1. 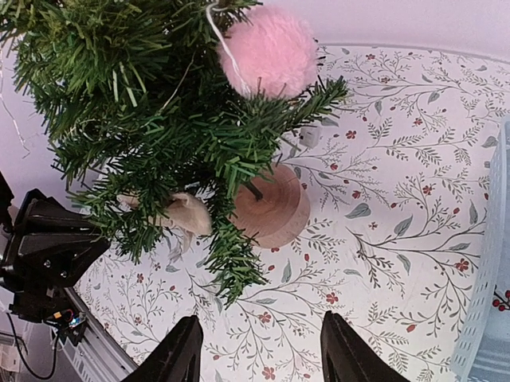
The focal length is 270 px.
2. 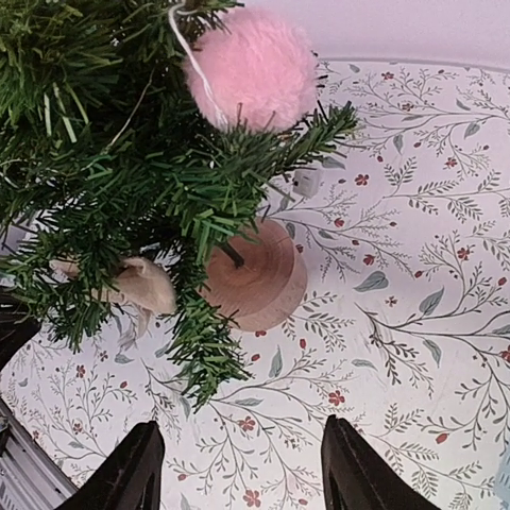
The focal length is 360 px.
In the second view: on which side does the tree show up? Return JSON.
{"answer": "left"}
